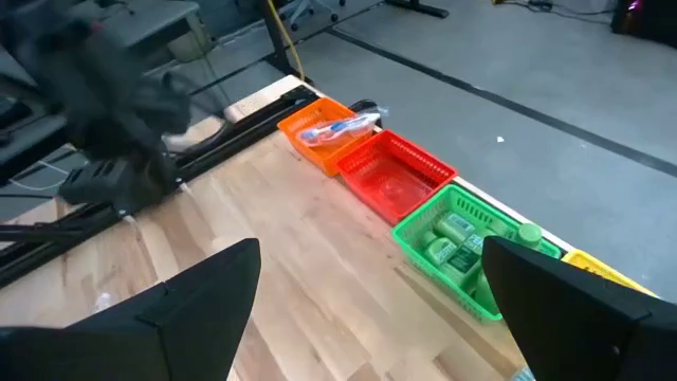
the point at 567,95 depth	1.92 m
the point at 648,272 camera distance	1.19 m
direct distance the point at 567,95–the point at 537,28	0.89 m
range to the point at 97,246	0.58 m
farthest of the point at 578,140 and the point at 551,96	The point at 551,96
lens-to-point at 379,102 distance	2.21 m
